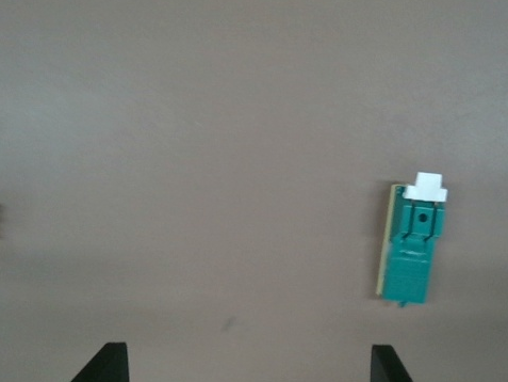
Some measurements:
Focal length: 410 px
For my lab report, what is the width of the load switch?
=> 5.3 cm
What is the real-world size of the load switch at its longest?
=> 13.8 cm
